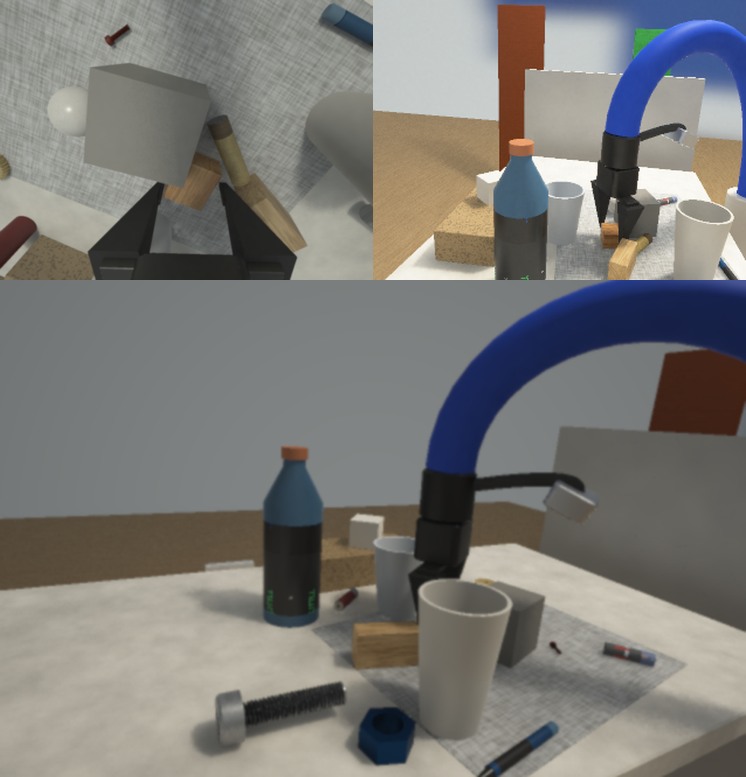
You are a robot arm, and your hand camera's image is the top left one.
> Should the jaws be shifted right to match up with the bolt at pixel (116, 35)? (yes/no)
No.
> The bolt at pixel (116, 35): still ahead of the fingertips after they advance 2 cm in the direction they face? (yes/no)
No.
